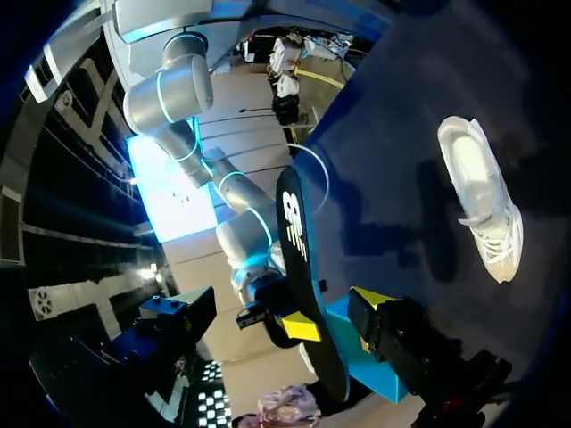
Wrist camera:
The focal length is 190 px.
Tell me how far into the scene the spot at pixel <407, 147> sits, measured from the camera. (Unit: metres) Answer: 0.333
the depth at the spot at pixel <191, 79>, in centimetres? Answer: 23.9
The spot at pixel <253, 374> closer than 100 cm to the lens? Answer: No.
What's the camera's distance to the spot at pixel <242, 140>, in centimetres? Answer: 219.9
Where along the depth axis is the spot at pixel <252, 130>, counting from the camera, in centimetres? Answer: 224.0
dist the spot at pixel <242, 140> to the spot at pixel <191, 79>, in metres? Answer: 2.124
